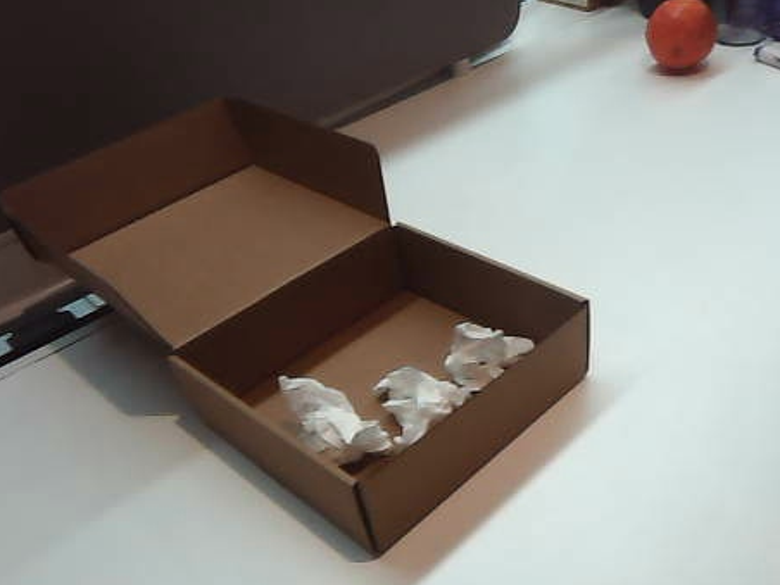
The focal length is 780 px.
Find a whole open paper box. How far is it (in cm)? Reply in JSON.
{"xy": [480, 416], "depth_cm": 46.4}
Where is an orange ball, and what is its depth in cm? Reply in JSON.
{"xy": [684, 30], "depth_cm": 86.7}
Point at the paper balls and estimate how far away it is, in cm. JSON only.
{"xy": [401, 402], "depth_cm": 51.2}
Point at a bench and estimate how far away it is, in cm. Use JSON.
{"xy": [737, 380], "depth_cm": 52.8}
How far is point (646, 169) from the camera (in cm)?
75.1
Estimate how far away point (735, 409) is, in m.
0.507
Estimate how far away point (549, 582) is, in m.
0.425
